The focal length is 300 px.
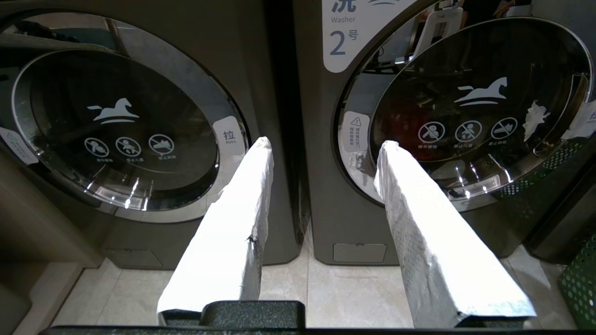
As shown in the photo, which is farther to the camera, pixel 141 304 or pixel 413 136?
pixel 141 304

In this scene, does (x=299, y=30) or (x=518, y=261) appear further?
(x=518, y=261)

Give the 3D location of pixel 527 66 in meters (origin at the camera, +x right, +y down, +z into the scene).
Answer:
(0.426, -0.188, 0.559)

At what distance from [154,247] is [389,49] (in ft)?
2.93

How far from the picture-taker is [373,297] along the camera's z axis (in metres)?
0.98

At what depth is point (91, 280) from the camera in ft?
3.63

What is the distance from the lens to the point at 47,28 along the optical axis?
52.3 centimetres

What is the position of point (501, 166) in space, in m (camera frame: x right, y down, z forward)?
(0.494, -0.005, 0.731)

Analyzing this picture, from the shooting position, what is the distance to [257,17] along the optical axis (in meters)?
0.52

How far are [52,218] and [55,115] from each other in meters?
0.43

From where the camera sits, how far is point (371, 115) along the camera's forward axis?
622mm

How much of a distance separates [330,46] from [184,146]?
0.39m

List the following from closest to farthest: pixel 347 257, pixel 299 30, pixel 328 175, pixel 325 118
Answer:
pixel 299 30 → pixel 325 118 → pixel 328 175 → pixel 347 257

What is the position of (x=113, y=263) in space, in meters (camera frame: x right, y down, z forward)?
(-0.639, 0.332, 1.080)

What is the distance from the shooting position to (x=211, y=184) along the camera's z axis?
30.52 inches

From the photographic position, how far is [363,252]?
3.239 ft

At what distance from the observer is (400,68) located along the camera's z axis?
1.824 feet

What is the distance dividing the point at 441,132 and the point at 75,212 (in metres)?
0.99

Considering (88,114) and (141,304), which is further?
(141,304)

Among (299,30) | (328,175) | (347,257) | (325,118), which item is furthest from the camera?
(347,257)

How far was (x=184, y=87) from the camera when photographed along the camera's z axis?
1.952 ft

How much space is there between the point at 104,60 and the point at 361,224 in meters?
0.72

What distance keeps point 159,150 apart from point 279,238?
0.45m
